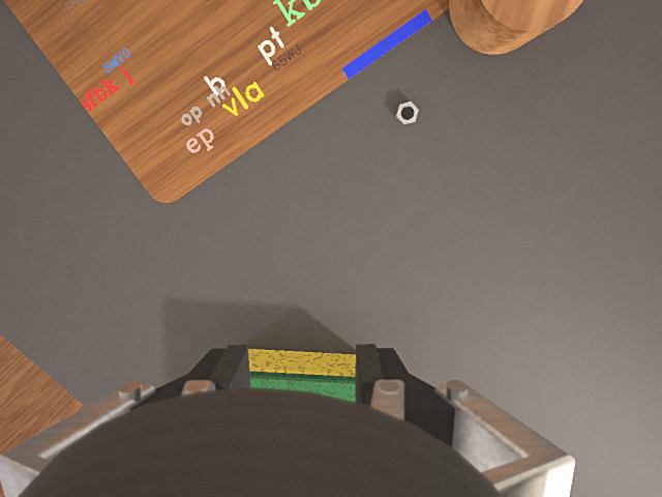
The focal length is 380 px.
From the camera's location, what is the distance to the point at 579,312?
0.21m

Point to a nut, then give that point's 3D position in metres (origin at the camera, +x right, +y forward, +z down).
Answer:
(412, 108), at (0.040, 0.186, -0.068)

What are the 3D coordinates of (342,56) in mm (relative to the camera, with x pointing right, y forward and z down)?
(6, 184, -93)

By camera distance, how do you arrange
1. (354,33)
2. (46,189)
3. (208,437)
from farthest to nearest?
1. (46,189)
2. (354,33)
3. (208,437)

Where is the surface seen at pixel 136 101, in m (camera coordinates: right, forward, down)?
(-0.097, 0.191, -0.073)

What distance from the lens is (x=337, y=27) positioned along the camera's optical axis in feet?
0.60

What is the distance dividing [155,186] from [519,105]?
0.19m

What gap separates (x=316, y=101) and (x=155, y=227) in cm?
10.8

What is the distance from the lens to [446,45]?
0.18 metres

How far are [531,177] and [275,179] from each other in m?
0.13

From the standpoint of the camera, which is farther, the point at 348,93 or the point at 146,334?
the point at 146,334

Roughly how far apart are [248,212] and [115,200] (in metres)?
0.07

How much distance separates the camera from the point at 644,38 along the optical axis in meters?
0.18

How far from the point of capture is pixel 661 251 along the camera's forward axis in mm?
205

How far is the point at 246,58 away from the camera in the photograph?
0.18 metres

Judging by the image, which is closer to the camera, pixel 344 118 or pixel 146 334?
pixel 344 118

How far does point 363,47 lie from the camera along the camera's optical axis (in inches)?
7.22

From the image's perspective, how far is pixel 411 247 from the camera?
0.21m
